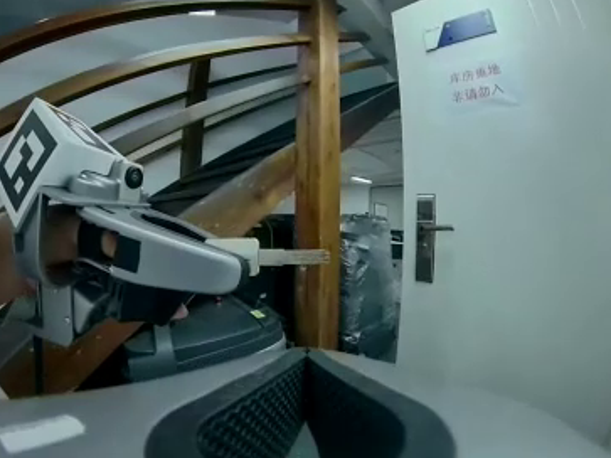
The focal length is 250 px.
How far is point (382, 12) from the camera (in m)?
1.511
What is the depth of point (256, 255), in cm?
15.4
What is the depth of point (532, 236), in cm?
70.9
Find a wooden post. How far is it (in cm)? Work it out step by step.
Pixel: (320, 68)
Endpoints: (297, 163), (339, 164)
Apparent span = sqrt((339 - 297)^2 + (164 - 163)^2) = 42 px
Real span ≈ 20.1 cm
Distance = focal length * real span / apparent span = 250 * 20.1 / 42 = 119.6 cm
